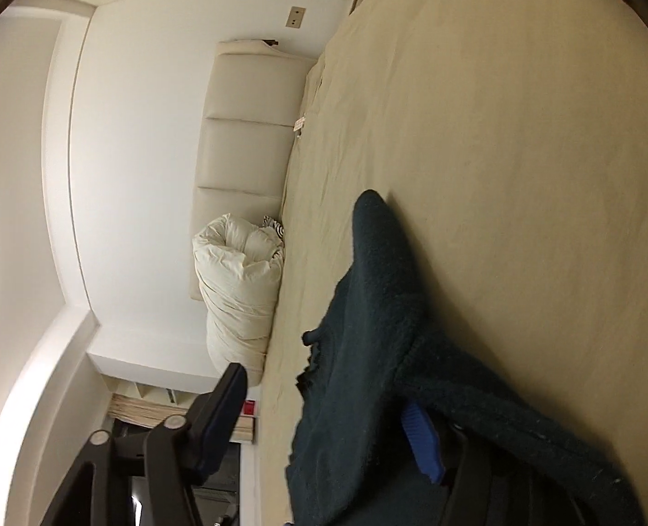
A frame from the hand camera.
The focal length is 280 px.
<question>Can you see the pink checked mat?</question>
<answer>No.</answer>
<question>Work out how far the white pillow is from the camera's viewpoint. Reply in plain English.</question>
<answer>It's roughly 3.9 feet from the lens.</answer>
